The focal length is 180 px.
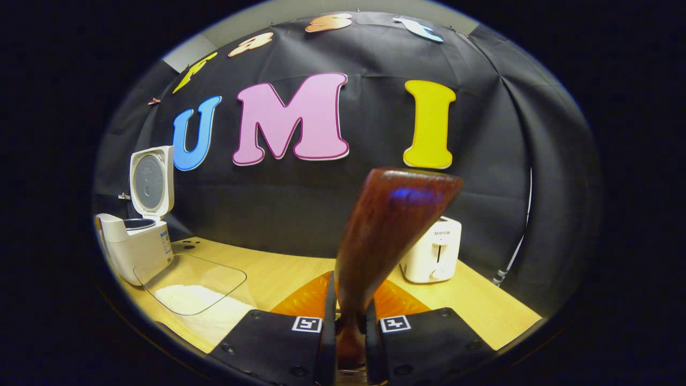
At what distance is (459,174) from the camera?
1.447 feet

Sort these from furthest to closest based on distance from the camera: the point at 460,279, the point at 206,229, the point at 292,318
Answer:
the point at 206,229
the point at 460,279
the point at 292,318

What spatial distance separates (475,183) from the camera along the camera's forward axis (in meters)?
0.43

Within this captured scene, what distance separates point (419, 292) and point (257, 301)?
0.37m

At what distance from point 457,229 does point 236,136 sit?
27.32 inches

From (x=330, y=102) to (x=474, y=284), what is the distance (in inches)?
26.58

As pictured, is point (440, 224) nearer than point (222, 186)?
Yes

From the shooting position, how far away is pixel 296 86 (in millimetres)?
407

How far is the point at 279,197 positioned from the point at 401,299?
19.04 inches

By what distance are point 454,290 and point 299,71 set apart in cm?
83.0

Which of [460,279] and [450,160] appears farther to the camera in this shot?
[450,160]

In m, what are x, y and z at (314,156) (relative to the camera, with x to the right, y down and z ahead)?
(-0.084, -0.130, 0.454)

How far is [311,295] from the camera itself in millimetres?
95

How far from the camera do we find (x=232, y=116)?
0.42m

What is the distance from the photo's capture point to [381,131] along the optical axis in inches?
16.99

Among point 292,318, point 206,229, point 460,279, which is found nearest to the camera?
point 292,318

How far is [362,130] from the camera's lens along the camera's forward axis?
433 mm

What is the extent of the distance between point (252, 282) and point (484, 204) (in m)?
0.74

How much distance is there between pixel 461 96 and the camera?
1.212 feet

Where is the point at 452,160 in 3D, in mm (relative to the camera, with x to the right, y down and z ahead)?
(325, -129, 435)

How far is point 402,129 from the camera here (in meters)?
0.43

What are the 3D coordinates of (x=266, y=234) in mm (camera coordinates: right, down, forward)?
(-275, 146, 547)

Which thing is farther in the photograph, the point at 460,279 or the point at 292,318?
the point at 460,279
